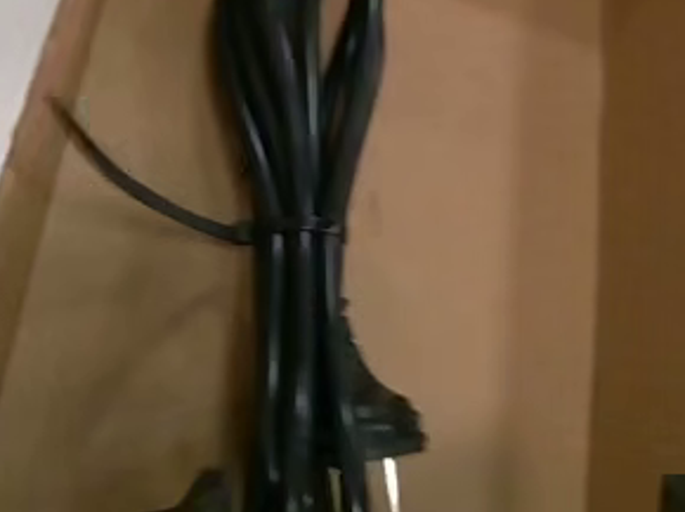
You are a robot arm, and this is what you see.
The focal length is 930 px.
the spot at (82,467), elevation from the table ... 0.0 cm.
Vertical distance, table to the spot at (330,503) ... 2.3 cm.
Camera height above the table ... 23.6 cm.
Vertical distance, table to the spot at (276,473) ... 2.3 cm.
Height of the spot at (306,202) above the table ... 2.6 cm.
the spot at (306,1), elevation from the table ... 2.8 cm.
